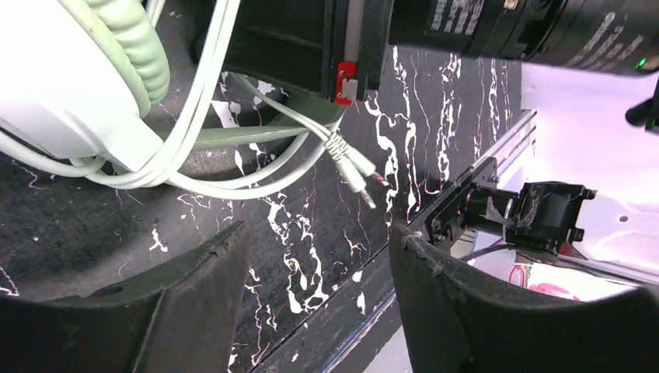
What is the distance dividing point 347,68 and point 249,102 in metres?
0.095

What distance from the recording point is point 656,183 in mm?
547

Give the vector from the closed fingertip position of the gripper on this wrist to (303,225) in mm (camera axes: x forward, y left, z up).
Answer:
(120, 14, -11)

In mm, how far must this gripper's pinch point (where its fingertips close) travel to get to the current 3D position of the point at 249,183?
89

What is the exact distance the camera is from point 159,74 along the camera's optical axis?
116 millimetres

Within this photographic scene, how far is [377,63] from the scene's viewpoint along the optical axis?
0.440 feet

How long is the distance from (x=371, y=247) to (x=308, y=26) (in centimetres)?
24.1

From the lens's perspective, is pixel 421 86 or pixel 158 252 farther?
pixel 421 86

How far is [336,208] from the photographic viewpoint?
0.965ft

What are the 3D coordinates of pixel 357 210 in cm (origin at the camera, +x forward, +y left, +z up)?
(31.5, -3.2, -1.9)

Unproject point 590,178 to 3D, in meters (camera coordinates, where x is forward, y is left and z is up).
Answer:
(0.612, -0.492, 0.021)

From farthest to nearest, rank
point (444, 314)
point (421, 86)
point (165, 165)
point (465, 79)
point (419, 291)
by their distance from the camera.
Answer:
1. point (465, 79)
2. point (421, 86)
3. point (165, 165)
4. point (419, 291)
5. point (444, 314)

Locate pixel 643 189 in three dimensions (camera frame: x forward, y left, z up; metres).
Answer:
(0.563, -0.543, 0.001)

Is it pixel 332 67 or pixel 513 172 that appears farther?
pixel 513 172

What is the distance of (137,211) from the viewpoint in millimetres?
182

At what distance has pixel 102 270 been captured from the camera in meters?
0.175

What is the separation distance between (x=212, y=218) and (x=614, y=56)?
0.695 ft

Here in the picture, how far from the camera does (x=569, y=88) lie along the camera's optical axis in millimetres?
565

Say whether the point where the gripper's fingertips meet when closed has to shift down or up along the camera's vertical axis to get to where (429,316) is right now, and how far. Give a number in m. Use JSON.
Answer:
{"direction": "down", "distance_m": 0.018}

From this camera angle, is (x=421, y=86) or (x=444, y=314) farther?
(x=421, y=86)

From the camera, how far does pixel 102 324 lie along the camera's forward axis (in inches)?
1.98

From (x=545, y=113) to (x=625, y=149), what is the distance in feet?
0.437

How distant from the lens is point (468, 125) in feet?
1.469

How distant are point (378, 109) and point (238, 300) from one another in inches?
9.08

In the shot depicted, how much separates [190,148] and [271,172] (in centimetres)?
10.3

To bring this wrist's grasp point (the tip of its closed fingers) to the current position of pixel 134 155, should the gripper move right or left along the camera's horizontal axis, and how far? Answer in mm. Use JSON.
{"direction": "left", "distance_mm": 66}

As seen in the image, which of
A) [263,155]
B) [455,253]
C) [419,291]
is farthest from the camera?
[455,253]
